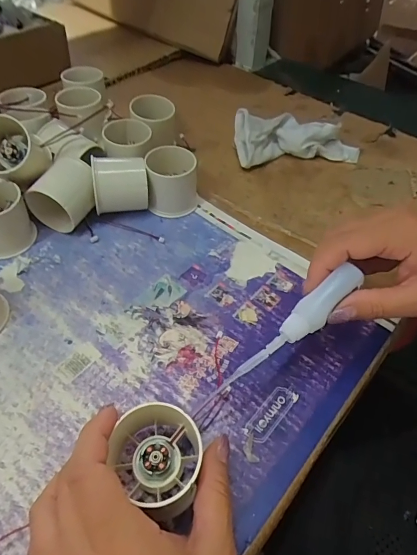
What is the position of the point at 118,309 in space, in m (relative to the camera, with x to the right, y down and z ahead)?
(-0.075, 0.027, 0.322)

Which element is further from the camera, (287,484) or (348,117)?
(348,117)

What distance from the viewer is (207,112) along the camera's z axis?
532 millimetres

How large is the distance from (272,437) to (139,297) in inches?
6.08

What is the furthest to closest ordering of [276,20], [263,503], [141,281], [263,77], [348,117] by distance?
[276,20]
[263,77]
[348,117]
[141,281]
[263,503]

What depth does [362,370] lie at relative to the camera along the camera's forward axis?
0.297 metres

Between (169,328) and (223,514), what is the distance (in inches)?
5.72

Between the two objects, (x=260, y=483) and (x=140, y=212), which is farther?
(x=140, y=212)

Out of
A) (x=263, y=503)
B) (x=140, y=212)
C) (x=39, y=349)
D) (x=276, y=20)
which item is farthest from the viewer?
(x=276, y=20)

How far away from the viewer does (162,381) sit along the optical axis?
0.927ft

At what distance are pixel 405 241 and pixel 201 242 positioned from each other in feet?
0.617

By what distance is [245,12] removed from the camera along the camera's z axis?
1.981 feet

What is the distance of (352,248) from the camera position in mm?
250

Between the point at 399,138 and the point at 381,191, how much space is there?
12.9cm

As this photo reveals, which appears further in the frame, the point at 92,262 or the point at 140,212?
the point at 140,212

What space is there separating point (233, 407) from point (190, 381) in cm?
3.6

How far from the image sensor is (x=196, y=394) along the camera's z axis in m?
0.277

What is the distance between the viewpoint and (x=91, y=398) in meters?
0.274

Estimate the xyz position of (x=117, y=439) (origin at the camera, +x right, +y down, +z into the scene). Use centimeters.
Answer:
(-5.4, 9.7, 23.2)

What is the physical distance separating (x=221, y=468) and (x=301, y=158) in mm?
384

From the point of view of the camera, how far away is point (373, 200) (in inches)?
16.97

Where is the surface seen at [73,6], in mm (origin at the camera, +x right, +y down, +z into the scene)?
(-269, -540, 771)

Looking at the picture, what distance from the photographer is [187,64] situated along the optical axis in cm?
64.5
